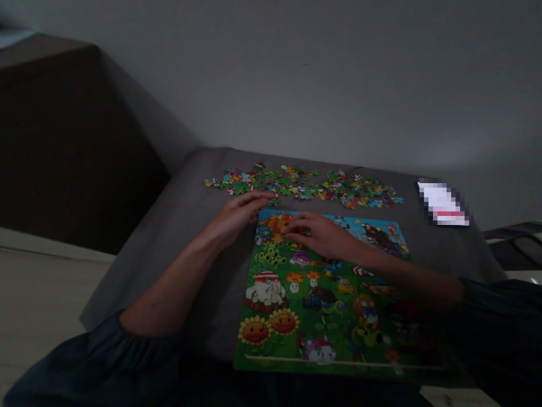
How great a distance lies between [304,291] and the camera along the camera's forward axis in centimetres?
28.4

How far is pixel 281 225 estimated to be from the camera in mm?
356

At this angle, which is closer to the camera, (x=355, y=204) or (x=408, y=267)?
(x=408, y=267)

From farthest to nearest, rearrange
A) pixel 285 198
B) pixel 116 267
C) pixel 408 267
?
pixel 285 198
pixel 116 267
pixel 408 267

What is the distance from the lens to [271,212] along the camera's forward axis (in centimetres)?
37.6

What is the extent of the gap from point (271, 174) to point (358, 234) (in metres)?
0.26

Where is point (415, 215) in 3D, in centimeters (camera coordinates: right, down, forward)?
(33.1, 3.8, 41.7)

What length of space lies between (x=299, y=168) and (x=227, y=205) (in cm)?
26.0

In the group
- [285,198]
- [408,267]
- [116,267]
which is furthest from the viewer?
[285,198]

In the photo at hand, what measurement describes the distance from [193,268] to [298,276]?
0.552 feet

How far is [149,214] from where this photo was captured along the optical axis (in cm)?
34.4

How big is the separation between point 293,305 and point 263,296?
0.161 feet

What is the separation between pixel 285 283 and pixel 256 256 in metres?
0.07

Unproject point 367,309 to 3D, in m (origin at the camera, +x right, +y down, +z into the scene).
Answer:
(0.148, 0.218, 0.278)

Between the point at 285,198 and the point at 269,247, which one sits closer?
the point at 269,247

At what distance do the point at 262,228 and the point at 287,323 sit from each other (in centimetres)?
19.2

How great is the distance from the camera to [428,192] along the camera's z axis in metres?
0.49

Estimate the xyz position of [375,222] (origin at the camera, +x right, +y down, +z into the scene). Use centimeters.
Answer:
(22.5, 5.4, 39.4)

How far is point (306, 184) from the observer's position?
0.43m

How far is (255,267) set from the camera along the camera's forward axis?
0.30 metres

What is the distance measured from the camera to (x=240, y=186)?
405 millimetres

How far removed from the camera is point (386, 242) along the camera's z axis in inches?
14.21

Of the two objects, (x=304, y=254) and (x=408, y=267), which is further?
(x=304, y=254)
